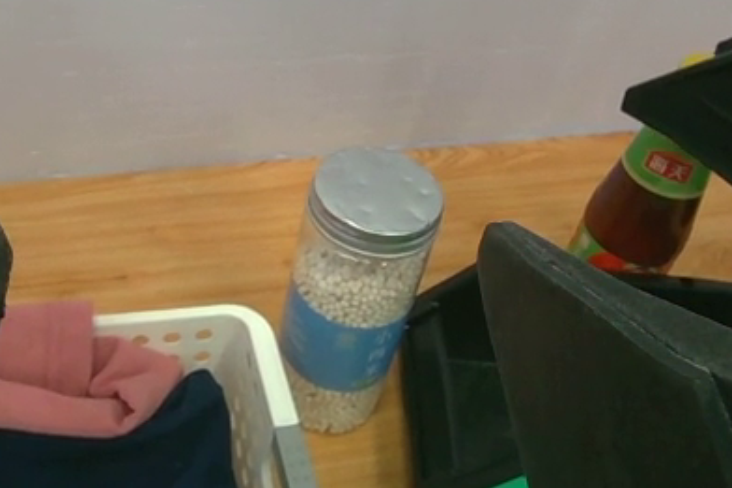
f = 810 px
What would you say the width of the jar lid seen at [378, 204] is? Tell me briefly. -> Probably around 5.6 cm.
